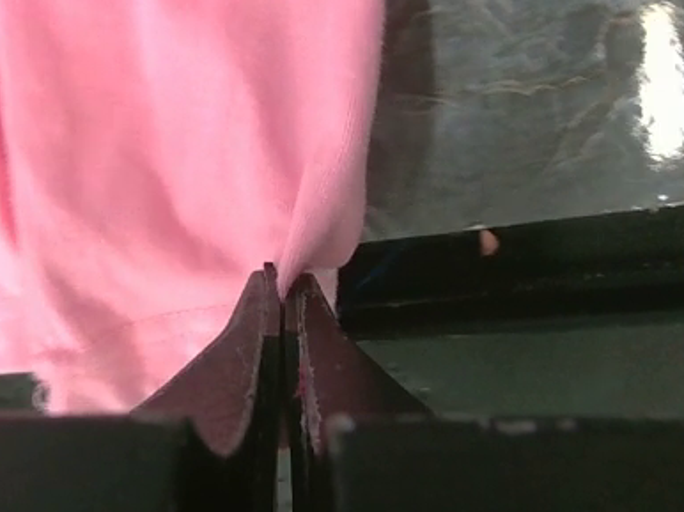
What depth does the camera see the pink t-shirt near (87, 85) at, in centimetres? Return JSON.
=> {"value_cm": 16.1}
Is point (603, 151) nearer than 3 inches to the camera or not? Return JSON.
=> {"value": false}
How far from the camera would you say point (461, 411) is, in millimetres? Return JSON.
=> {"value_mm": 168}
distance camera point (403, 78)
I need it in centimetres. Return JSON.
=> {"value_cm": 14.9}
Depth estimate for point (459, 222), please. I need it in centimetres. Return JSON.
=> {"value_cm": 15.5}
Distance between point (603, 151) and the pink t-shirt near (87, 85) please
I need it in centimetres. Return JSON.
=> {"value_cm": 11.8}
